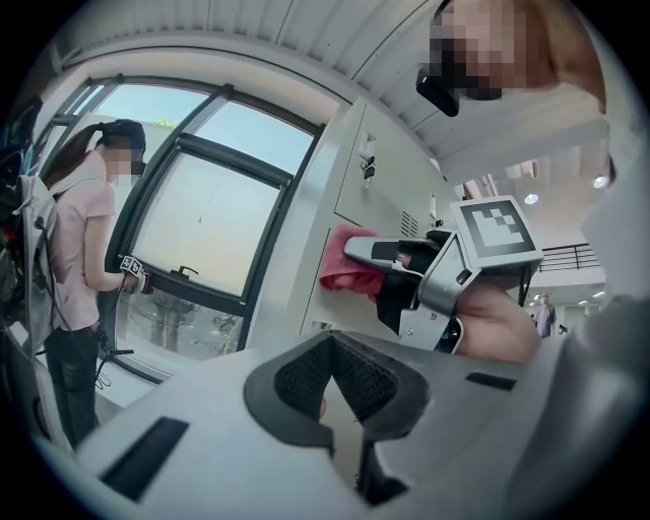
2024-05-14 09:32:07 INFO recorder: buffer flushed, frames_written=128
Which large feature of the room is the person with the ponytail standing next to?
The windows
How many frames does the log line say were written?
128 frames
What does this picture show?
A fisheye view from a gripper shows a person's arm with a handheld gripper device holding a pinkish-red cloth against a pale cabinet, while another person stands near large windows.
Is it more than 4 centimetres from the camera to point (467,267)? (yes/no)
yes
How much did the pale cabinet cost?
The photo can't tell that.
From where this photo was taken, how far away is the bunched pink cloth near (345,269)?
18.3 centimetres
